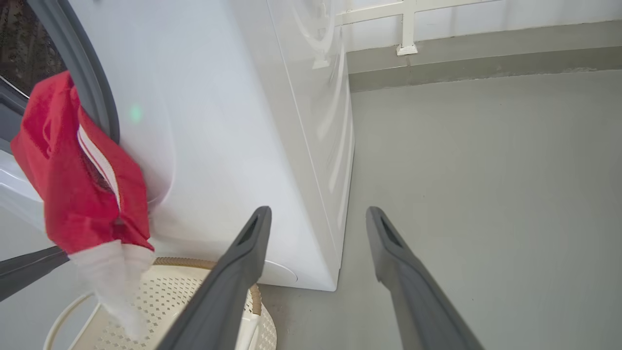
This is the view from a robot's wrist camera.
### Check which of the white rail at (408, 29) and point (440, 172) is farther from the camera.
Measured from the camera, the farther of the white rail at (408, 29) and point (440, 172) is the white rail at (408, 29).

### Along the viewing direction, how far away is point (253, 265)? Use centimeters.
Point (253, 265) has a depth from the camera of 8.3cm.

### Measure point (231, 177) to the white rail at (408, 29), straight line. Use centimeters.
Point (231, 177) and the white rail at (408, 29) are 102.3cm apart.

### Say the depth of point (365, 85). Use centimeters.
Point (365, 85) has a depth from the camera of 94.6cm.

